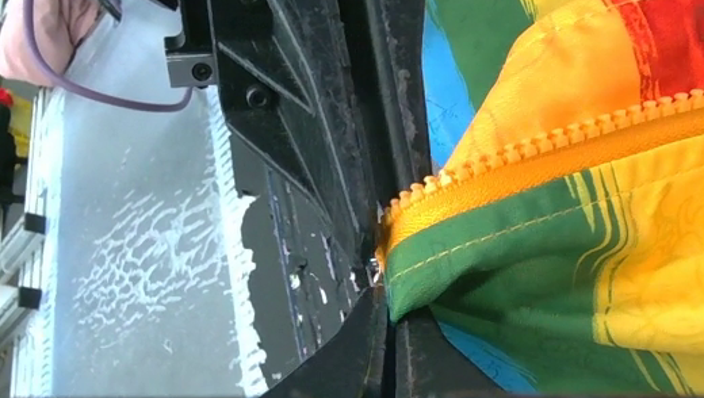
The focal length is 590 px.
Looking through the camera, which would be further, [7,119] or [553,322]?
[7,119]

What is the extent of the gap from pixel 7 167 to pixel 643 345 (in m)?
1.97

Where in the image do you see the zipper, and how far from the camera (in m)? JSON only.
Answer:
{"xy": [674, 118], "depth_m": 0.112}

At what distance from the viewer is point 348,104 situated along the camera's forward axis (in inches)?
5.08

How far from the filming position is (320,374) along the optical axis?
0.294ft

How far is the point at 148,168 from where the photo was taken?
0.66 m

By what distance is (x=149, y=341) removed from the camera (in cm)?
55.2

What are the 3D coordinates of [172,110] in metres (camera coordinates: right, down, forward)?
(-0.191, -0.094, 0.653)

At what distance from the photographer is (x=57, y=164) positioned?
2.888 feet

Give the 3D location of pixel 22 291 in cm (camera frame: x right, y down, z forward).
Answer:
(-41.7, 11.9, 77.2)

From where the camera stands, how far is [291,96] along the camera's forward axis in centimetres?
15.0

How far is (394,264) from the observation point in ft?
0.39

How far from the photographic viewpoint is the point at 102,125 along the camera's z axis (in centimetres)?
79.5

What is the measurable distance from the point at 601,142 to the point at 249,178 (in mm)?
423

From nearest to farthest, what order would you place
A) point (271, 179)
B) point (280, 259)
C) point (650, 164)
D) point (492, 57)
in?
point (650, 164) < point (492, 57) < point (280, 259) < point (271, 179)

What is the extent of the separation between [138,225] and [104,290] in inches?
3.27

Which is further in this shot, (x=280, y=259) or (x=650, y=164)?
(x=280, y=259)

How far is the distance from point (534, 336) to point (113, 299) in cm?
58.7
